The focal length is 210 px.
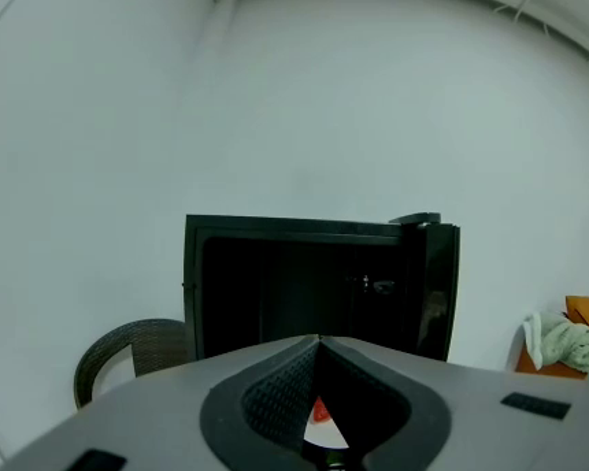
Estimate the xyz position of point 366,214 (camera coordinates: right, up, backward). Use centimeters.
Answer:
(28.5, 8.5, -78.8)

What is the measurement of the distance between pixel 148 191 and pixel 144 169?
0.335ft

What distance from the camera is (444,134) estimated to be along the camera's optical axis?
72.7 centimetres

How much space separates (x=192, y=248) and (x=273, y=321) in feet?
1.276

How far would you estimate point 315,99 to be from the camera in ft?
2.736

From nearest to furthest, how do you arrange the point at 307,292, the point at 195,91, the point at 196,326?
the point at 196,326
the point at 307,292
the point at 195,91

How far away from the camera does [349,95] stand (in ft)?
2.648

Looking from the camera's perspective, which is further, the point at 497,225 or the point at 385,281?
the point at 497,225

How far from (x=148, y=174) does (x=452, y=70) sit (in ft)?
5.220

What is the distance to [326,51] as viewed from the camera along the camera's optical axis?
832mm

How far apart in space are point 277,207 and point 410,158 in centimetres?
59.8

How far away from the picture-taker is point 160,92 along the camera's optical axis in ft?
2.763

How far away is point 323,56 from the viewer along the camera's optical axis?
833 mm

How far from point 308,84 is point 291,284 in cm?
88.9

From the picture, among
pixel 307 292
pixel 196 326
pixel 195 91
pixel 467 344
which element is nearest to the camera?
pixel 196 326

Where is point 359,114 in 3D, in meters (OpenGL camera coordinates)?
(0.275, 0.533, -0.798)

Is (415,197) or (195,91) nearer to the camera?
(415,197)

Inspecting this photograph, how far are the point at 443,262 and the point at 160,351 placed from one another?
0.890 m

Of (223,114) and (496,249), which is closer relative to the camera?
(496,249)

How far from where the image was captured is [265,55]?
0.887 metres

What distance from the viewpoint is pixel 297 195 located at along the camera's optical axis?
83.5 cm

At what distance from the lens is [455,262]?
22.3cm

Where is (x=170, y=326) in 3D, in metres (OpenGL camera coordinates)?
(-0.464, -0.334, -0.684)
